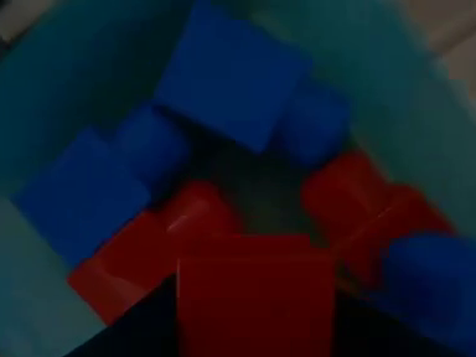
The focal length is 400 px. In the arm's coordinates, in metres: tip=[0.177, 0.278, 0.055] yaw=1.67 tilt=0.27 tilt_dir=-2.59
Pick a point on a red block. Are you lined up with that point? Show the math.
Red block: pixel (255, 325)
Where the gripper would land: (250, 296)
Offset right in the picture ~ 0.001 m
Offset up in the picture ~ 0.004 m
Picture right, in the arm's axes = (cos(yaw), sin(yaw)) = (cos(1.67), sin(1.67)) = (-0.099, 0.995)
Picture up, in the arm's axes = (-sin(yaw), cos(yaw)) = (-0.995, -0.099)
Move = offset right * picture right + offset up * picture up = 0.001 * (-0.099, 0.995) + 0.004 * (-0.995, -0.099) = (-0.004, 0.001) m
Goal = tip + move = (0.177, 0.278) + (-0.004, 0.001) = (0.173, 0.279) m
Length of the move = sqrt((-0.004)**2 + 0.001**2) = 0.004 m
Lined up (within 0.02 m)? 0.004 < 0.02, so yes
